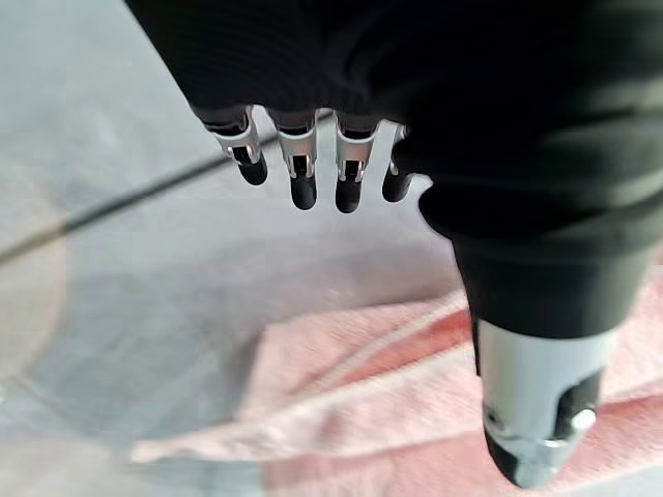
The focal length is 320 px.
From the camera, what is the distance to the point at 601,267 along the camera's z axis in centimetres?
6.1

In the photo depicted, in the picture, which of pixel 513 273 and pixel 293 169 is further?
pixel 293 169

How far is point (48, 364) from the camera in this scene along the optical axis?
1.050ft

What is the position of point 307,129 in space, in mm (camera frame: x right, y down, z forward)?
(-13, -55, 131)

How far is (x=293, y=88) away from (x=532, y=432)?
11.1 centimetres

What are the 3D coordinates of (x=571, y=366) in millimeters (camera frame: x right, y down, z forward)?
(55, 23, 77)

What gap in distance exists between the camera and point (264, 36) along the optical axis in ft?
0.206

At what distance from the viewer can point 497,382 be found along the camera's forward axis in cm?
9.0

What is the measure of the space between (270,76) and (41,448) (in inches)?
21.19

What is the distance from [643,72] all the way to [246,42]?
0.221ft

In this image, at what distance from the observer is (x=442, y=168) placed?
65mm

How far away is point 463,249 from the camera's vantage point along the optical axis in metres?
0.075

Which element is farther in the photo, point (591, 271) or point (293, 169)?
point (293, 169)

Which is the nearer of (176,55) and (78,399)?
(176,55)

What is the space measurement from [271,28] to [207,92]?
30 mm

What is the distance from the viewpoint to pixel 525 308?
0.072 m

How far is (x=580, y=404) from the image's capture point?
0.272ft

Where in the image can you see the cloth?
(414, 404)
